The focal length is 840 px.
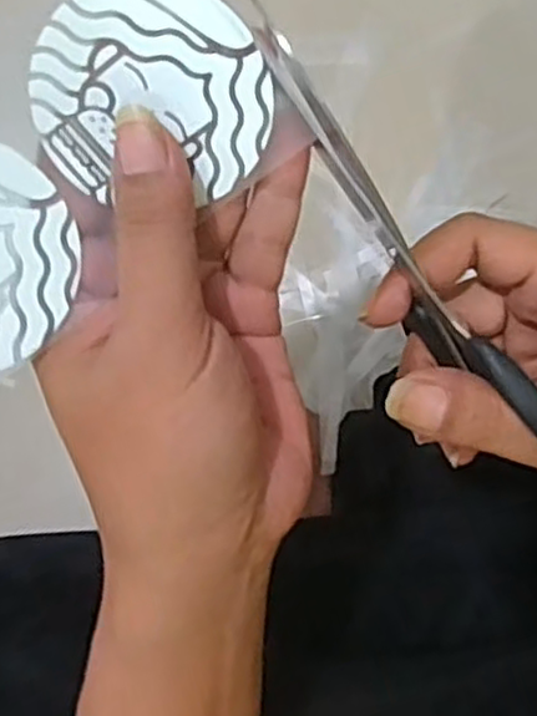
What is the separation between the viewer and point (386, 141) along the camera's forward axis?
63.4 cm

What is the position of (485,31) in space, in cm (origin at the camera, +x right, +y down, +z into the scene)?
(17.4, -26.2, 63.8)

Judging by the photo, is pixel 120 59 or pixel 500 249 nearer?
pixel 120 59

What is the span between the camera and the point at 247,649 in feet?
0.953

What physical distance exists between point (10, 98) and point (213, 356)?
0.305 feet

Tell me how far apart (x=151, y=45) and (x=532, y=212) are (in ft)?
1.452

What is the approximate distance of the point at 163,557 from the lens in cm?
25.0

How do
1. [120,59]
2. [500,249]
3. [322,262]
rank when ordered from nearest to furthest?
[120,59] < [500,249] < [322,262]

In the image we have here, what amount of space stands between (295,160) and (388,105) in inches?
16.23

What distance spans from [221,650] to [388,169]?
17.12 inches

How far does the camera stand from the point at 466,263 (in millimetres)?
289

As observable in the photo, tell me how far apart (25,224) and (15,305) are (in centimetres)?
2.3

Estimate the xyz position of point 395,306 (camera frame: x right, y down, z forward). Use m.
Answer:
(0.045, -0.019, 0.292)

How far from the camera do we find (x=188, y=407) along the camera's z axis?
0.234 m

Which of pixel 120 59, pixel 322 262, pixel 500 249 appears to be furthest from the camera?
pixel 322 262

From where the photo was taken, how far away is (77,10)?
9.05 inches

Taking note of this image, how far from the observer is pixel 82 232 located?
0.829 ft

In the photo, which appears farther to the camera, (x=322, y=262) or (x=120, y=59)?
(x=322, y=262)

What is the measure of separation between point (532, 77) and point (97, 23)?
19.43 inches

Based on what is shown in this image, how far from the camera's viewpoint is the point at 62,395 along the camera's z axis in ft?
0.830

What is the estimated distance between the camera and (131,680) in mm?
270

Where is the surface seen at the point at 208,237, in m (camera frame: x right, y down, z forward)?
(-0.018, -0.039, 0.267)
